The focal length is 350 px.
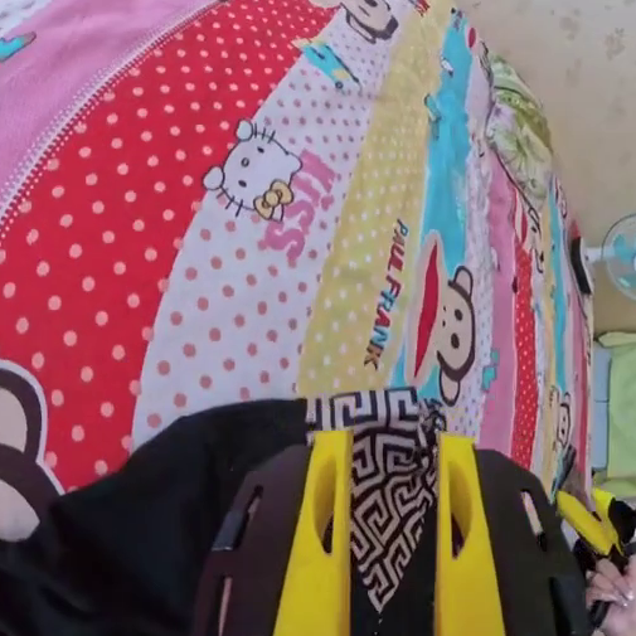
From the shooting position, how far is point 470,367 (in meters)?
0.420

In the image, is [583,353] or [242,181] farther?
[583,353]

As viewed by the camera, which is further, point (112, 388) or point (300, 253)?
point (300, 253)

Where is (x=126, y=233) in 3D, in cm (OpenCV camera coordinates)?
(-10.7, -5.3, 19.3)

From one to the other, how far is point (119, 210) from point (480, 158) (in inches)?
23.48

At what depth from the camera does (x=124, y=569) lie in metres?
0.133

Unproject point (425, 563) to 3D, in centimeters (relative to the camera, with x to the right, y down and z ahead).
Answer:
(9.4, 22.4, 26.2)

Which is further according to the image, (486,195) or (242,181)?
(486,195)

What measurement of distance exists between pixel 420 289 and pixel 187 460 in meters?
0.278

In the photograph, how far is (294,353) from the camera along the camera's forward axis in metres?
0.248

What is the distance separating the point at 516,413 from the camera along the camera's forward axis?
495 mm

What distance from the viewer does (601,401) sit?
4.816ft

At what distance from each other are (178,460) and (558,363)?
84.2 cm

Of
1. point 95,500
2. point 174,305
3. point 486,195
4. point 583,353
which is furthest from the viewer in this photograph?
point 583,353

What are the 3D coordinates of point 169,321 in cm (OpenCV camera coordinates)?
(-8.3, -0.2, 19.7)

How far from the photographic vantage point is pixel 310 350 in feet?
0.846

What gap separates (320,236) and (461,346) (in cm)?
23.3

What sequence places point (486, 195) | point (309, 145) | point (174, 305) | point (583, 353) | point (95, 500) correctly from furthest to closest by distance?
point (583, 353), point (486, 195), point (309, 145), point (174, 305), point (95, 500)

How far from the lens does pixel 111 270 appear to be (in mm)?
183

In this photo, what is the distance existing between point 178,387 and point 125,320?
46 millimetres

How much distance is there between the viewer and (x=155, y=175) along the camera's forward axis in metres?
0.210

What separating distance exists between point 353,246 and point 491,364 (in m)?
0.291

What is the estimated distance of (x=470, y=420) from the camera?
40.7cm
